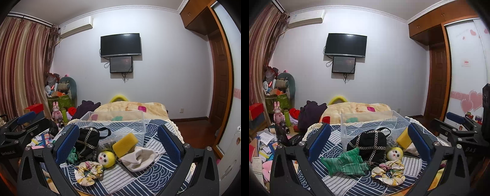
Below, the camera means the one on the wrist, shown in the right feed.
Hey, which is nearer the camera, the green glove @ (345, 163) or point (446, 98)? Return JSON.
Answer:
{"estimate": "green glove @ (345, 163)"}
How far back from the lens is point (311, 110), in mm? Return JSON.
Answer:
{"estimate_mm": 697}
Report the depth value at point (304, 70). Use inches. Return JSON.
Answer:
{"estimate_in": 51.7}
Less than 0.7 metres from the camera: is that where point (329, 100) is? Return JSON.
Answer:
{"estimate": false}
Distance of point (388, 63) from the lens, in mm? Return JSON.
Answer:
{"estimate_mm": 1743}
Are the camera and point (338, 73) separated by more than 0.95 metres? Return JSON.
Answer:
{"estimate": true}
